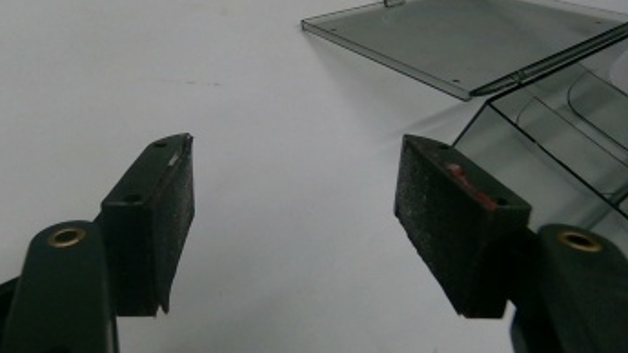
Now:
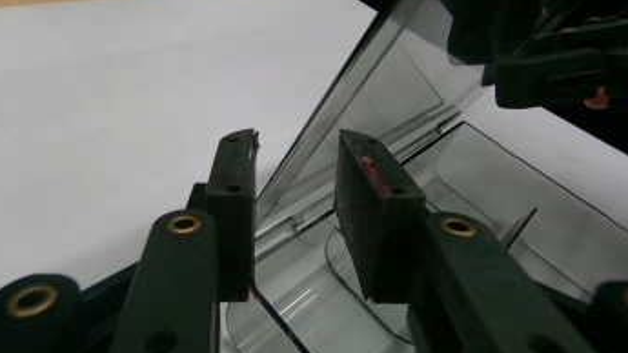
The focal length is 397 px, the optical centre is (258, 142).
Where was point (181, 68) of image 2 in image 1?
out of view
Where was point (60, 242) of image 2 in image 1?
[303, 103]
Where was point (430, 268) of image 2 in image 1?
on the gripper
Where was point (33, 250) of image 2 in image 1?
[285, 105]
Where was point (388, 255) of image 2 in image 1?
on the gripper
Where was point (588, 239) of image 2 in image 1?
out of view
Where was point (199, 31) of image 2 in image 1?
out of view
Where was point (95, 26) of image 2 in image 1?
out of view
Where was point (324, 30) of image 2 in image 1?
out of view
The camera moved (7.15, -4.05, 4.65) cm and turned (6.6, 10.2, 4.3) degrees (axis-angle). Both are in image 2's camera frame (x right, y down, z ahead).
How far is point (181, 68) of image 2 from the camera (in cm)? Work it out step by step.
Same point in image 1: out of view, so can't triangulate
Depth ≈ 29.0 cm
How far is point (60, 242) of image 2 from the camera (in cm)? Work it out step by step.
Same point in image 1: (303, 103)
Lens distortion: small
Without the rotation = (303, 103) rotated by (-6.6, -10.2, -4.3) degrees = (231, 148)
Shift in x = 231 - 60 = 171 px
Pixels from centre = 231 - 258 = -27 px
Depth = (focal length × move right - pixels from centre × move ahead) / shift = (397 × 7.15 - (-27) × 4.65) / 171 = (2838.55 - (-125.55)) / 171 = 2964.1 / 171 = 17.3 cm
